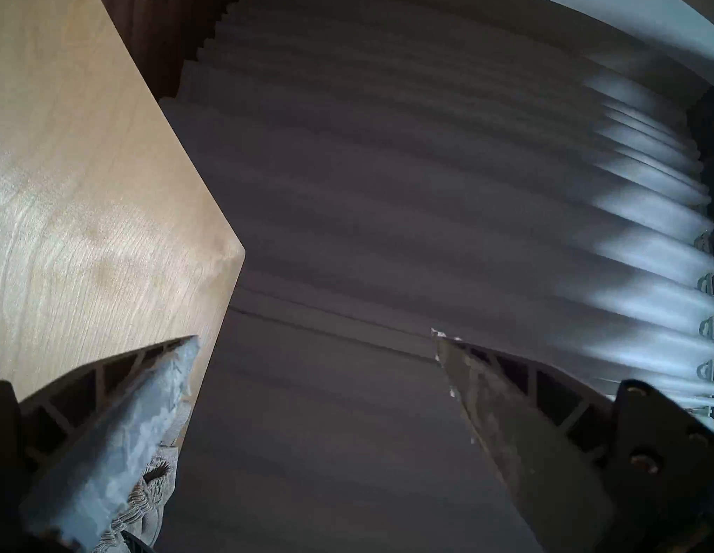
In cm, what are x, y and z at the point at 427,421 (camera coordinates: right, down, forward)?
(23.3, 47.3, 112.9)

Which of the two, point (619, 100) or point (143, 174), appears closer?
point (143, 174)

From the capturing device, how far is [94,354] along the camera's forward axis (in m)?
0.281

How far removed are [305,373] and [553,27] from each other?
2140 millimetres

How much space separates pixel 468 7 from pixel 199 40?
1427 millimetres

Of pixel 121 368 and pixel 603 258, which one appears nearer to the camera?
pixel 121 368

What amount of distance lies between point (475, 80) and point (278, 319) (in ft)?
4.662

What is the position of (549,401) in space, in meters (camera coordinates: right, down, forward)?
(0.045, 0.029, 0.079)

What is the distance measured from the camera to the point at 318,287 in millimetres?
1183

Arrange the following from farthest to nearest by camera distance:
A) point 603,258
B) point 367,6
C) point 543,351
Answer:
point 367,6
point 603,258
point 543,351

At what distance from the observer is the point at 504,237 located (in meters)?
1.315

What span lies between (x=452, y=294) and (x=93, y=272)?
1131 mm

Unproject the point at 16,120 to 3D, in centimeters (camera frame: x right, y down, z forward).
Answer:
(-19.7, -8.9, 14.6)

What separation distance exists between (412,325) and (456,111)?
3.155ft

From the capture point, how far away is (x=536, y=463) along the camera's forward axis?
7.0 centimetres

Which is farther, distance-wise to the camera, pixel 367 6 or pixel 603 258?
pixel 367 6

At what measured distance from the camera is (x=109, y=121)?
0.224 m

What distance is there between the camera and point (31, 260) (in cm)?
18.7

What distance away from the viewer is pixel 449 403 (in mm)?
1150

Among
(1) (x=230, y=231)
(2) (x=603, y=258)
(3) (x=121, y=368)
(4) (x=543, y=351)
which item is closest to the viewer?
(3) (x=121, y=368)

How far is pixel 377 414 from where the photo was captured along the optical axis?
3.651ft

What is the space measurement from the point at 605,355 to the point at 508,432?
4.983ft

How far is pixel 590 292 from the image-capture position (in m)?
1.314
